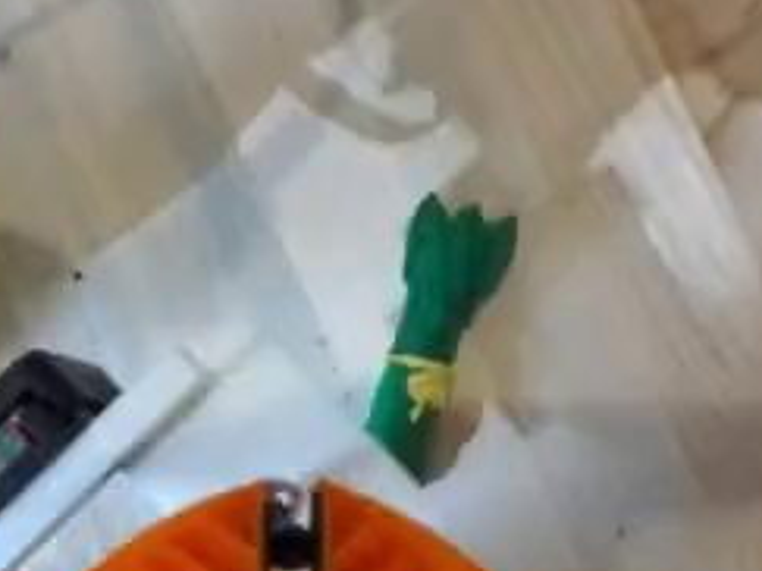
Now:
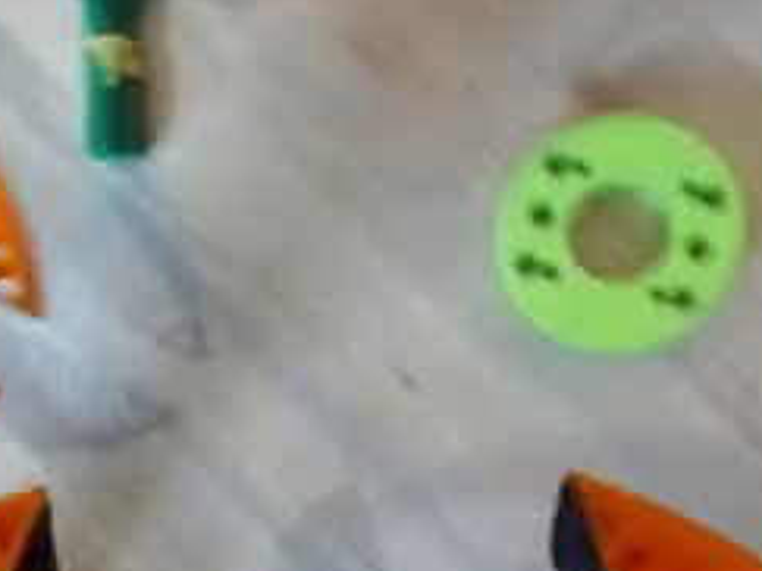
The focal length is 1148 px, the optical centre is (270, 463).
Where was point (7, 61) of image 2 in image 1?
[285, 315]
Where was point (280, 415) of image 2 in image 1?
out of view
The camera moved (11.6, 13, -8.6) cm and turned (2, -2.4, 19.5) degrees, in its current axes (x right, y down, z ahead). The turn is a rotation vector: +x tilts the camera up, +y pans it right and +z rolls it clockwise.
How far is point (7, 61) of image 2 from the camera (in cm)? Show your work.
In image 1: (285, 315)
Lens distortion: small
Corrected for the turn = (285, 315) rotated by (-2, 2.4, -19.5) degrees = (289, 350)
Shift in y = 350 - 61 = 289 px
Pixels from centre = 350 - 463 = -113 px
Depth = (focal length * move down - pixels from centre * move ahead) / shift = (1148 * 13 - (-113) * (-8.6)) / 289 = (14924 - 971.8) / 289 = 13952.2 / 289 = 48.3 cm
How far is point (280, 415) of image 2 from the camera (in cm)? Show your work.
In image 1: out of view, so can't triangulate
Estimated depth: about 46.8 cm
